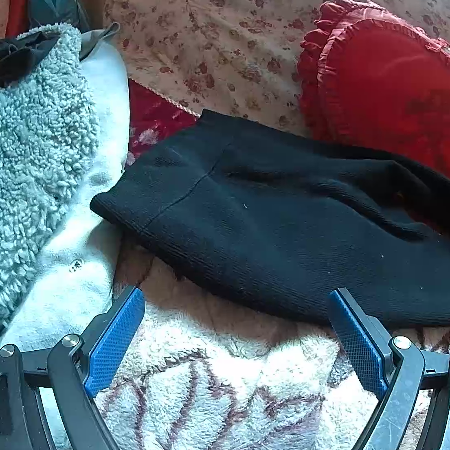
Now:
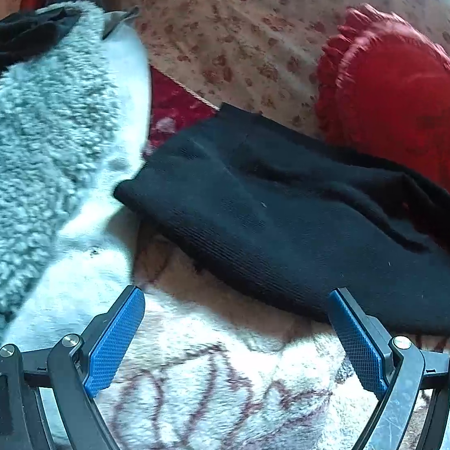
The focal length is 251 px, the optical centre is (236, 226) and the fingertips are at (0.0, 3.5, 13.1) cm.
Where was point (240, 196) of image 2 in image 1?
[223, 200]
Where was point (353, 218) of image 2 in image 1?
[342, 212]
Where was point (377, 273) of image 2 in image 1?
[371, 267]
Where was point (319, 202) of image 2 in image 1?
[306, 199]
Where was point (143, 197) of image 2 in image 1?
[121, 208]
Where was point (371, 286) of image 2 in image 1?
[365, 282]
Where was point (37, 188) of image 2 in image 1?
[21, 207]
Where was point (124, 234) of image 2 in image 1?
[105, 246]
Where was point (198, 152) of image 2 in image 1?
[177, 160]
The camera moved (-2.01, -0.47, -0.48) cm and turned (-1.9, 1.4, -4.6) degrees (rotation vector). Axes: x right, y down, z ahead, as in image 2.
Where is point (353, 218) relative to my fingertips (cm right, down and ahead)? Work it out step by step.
In image 1: (342, 212)
Lens distortion: too large to triangulate
Depth ≈ 20.4 cm
Right of the camera ≈ 10.3 cm
Down from the camera ≈ -0.7 cm
From the fingertips = (right, down, depth) - fingertips = (10.3, -0.7, 20.4) - (0.0, 3.5, 13.1) = (10.3, -4.2, 7.3) cm
Between the fingers? no
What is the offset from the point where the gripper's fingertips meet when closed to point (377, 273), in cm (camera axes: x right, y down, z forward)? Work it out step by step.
In image 1: (371, 267)
Lens distortion: too large to triangulate
Depth ≈ 17.1 cm
Right of the camera ≈ 11.0 cm
Down from the camera ≈ 3.7 cm
From the fingertips = (right, down, depth) - fingertips = (11.0, 3.7, 17.1) - (0.0, 3.5, 13.1) = (11.0, 0.2, 4.0) cm
Between the fingers? no
